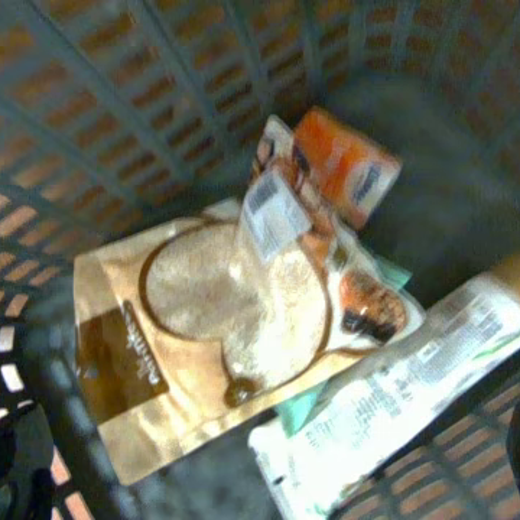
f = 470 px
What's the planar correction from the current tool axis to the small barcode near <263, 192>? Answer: left by 12 mm, then down by 20 mm
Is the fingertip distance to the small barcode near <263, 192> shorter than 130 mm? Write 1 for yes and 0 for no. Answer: 0
